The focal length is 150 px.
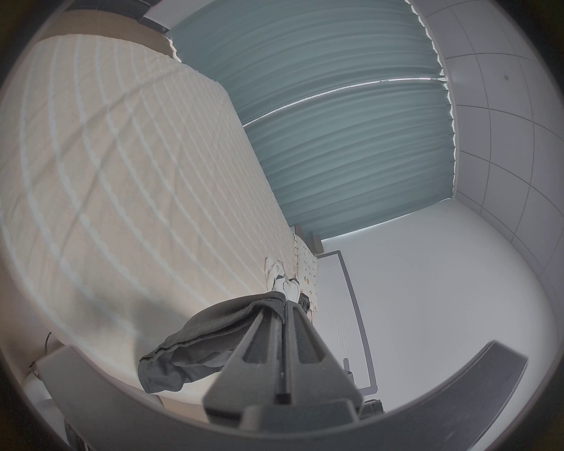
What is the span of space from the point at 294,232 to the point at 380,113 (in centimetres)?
170.2

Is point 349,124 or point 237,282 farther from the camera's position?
point 349,124

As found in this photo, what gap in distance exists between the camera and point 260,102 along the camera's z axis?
4.102 feet

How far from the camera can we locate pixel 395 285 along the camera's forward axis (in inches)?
45.48

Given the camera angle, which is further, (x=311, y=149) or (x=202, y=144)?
(x=311, y=149)

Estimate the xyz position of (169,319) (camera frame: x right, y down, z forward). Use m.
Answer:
(-0.236, 0.200, 0.245)

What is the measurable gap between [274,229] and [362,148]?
130.4cm

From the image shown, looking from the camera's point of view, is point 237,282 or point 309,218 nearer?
point 237,282

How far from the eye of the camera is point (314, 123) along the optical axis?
134.4 cm

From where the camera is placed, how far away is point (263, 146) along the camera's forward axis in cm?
150.9

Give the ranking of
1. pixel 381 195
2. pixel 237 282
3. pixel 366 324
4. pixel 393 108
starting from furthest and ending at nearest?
pixel 381 195 > pixel 393 108 > pixel 366 324 > pixel 237 282

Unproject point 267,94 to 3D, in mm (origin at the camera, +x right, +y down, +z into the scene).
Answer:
(-133, -1279, 1206)

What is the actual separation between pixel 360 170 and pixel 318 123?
70.1cm

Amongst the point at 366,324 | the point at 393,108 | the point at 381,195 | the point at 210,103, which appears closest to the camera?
the point at 210,103

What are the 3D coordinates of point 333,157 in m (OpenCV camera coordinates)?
(0.568, -0.734, 1.519)

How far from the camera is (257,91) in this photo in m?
1.189

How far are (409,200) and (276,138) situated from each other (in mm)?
1911

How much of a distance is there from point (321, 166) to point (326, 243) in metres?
1.023

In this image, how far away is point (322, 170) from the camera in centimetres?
160.7

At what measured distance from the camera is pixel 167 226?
31.8 cm

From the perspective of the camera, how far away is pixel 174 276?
298mm

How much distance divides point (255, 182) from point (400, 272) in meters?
1.572

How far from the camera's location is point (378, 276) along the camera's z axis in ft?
4.315
